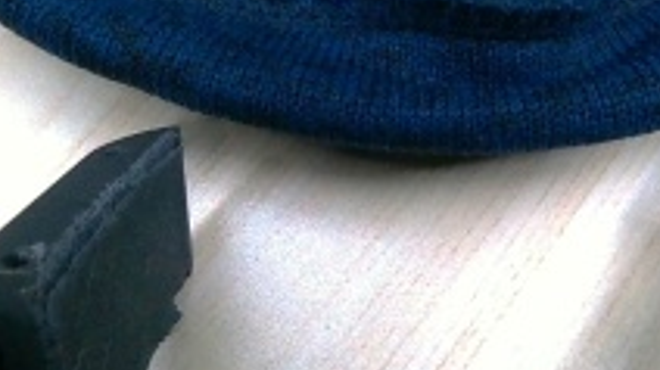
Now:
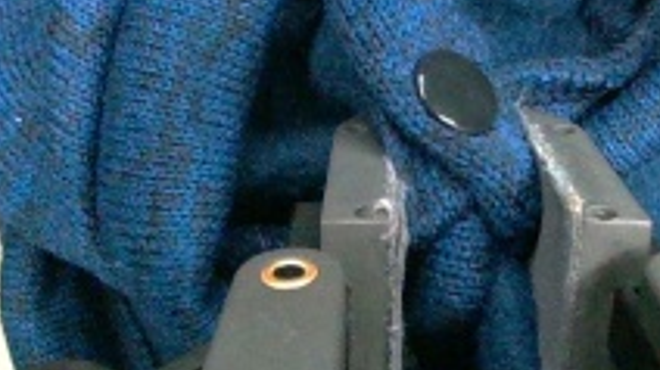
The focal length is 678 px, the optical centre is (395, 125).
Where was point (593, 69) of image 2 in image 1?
moved
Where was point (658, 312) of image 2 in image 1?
on the gripper
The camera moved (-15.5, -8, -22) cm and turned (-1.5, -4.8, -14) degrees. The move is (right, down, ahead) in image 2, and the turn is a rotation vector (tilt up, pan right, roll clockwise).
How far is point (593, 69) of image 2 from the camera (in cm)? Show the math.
Same point in image 1: it moved, so can't triangulate
Depth: about 10.4 cm
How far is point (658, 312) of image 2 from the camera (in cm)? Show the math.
Same point in image 1: it moves with the camera, so can't triangulate
Depth: about 6.7 cm
